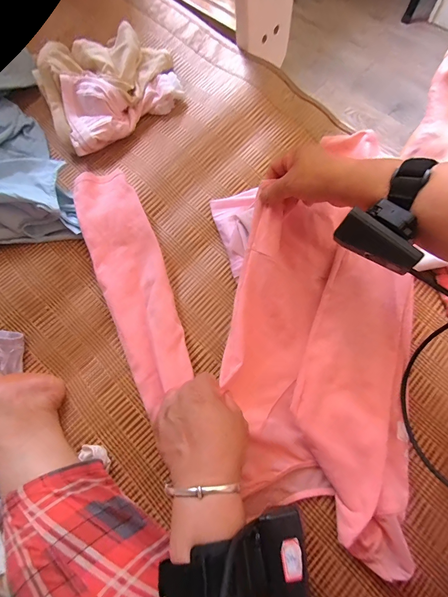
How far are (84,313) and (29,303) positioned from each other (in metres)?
0.075

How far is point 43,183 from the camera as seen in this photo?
1.388ft

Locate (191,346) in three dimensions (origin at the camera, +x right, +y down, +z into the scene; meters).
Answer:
(-0.044, 0.064, 0.405)

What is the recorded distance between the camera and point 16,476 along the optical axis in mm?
305

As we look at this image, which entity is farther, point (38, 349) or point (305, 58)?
point (305, 58)

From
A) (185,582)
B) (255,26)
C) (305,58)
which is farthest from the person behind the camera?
(305,58)

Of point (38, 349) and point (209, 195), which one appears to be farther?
point (209, 195)

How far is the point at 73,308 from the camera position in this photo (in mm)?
431

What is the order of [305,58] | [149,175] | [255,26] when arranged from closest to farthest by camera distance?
[149,175] → [255,26] → [305,58]

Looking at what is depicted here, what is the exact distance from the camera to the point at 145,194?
46.4 centimetres

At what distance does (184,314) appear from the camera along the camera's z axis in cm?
41.9

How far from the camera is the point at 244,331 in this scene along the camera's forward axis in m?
0.365

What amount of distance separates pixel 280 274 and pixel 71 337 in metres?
0.297

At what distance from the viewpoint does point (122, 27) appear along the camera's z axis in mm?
503

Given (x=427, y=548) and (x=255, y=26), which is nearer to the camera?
(x=427, y=548)

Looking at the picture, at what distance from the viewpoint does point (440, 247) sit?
25.1 centimetres

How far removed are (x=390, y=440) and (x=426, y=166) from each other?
11.07 inches

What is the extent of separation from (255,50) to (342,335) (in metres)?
0.522

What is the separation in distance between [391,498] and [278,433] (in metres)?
0.129

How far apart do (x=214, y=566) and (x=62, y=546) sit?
0.506ft

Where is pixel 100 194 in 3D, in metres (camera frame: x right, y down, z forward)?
(-0.172, -0.145, 0.427)

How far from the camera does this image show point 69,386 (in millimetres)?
401

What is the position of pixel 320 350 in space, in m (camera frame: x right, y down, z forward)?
(0.115, 0.062, 0.364)
